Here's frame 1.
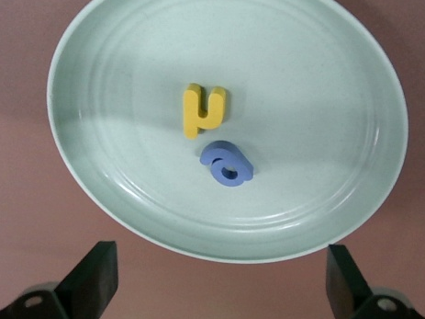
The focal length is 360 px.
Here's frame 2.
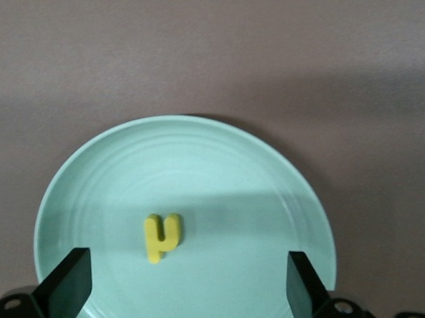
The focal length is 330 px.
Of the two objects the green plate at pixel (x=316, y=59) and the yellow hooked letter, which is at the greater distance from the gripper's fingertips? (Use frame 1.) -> The green plate
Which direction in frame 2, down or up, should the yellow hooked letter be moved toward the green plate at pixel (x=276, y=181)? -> Up
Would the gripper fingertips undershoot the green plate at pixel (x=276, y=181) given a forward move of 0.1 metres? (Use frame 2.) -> No
